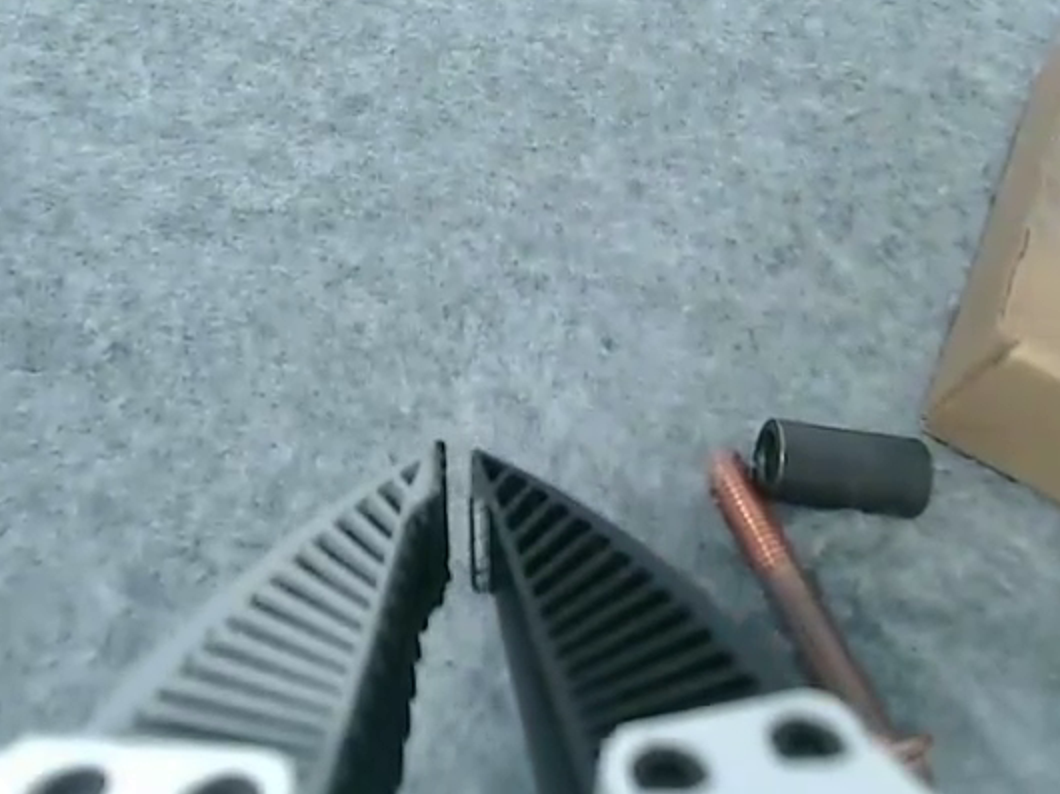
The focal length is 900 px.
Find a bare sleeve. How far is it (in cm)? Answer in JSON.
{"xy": [845, 469], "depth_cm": 19.1}
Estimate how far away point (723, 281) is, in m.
0.23
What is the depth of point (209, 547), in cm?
18.0
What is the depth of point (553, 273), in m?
0.22
